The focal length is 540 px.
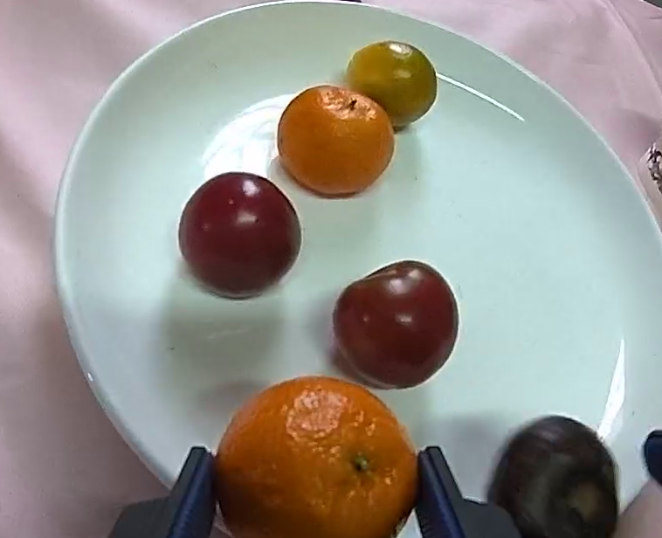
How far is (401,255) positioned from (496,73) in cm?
12.3

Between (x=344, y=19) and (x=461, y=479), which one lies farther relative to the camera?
(x=344, y=19)

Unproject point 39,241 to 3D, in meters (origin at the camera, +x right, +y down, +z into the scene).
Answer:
(-0.106, -0.012, 0.176)

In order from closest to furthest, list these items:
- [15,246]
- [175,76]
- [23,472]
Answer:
[23,472]
[15,246]
[175,76]

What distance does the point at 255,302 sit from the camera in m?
0.186

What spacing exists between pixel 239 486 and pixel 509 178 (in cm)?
20.4

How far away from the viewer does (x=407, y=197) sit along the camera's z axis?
0.751ft

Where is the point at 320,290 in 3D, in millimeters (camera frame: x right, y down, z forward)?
(-4, 8, 195)

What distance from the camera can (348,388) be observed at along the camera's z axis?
119mm

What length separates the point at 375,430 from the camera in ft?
0.364

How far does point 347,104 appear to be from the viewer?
19.7cm

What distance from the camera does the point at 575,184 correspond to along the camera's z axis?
25.1 centimetres

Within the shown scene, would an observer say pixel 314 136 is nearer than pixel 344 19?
Yes

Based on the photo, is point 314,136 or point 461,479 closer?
point 461,479

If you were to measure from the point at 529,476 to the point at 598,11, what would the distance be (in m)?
0.414

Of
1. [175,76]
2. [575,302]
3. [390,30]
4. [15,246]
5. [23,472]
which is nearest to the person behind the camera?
[23,472]

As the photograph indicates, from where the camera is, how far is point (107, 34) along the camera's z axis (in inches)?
8.98

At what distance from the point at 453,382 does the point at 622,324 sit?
0.307 ft

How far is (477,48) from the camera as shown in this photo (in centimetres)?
25.9

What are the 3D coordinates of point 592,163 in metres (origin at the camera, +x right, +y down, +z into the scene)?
(0.133, -0.056, 0.249)

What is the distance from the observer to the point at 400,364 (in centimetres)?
16.2

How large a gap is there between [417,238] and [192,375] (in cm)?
10.7

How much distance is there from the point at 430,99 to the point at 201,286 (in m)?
0.131
